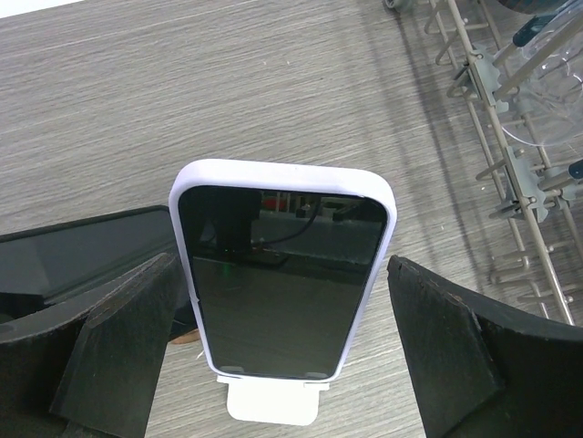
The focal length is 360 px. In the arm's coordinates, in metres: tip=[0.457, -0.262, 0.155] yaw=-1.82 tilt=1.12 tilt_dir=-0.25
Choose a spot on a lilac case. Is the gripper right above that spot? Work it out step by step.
Lilac case: at (284, 278)
Where the gripper would land: (284, 264)
Gap right in the picture ≈ 0.001 m
Gap up in the picture ≈ -0.006 m
Picture right, in the arm's axes = (cos(yaw), sin(yaw)) = (cos(-1.82), sin(-1.82)) = (-0.247, -0.969)
Picture up, in the arm's axes = (-sin(yaw), cos(yaw)) = (0.969, -0.247)
Move = gap right · picture right + gap up · picture up = 0.001 · (-0.247, -0.969) + (-0.006) · (0.969, -0.247) = (-0.006, 0.001) m
New position = tip + move = (0.457, -0.262) + (-0.006, 0.001) = (0.451, -0.261) m
Length of the move = √((-0.006)² + 0.001²) = 0.006 m
Lined up (within 0.02 m)? 0.006 < 0.02, so yes
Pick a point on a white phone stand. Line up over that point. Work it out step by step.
White phone stand: at (271, 404)
Where the gripper would land: (284, 264)
Gap right in the picture ≈ -0.011 m
Gap up in the picture ≈ -0.084 m
Picture right, in the arm's axes = (cos(yaw), sin(yaw)) = (cos(-1.82), sin(-1.82)) = (-0.247, -0.969)
Picture up, in the arm's axes = (-sin(yaw), cos(yaw)) = (0.969, -0.247)
Move = gap right · picture right + gap up · picture up = -0.011 · (-0.247, -0.969) + (-0.084) · (0.969, -0.247) = (-0.079, 0.031) m
New position = tip + move = (0.457, -0.262) + (-0.079, 0.031) = (0.378, -0.231) m
Length of the move = √((-0.079)² + 0.031²) = 0.085 m
Lined up before moving (within 0.02 m)? 0.085 ≥ 0.02, so no
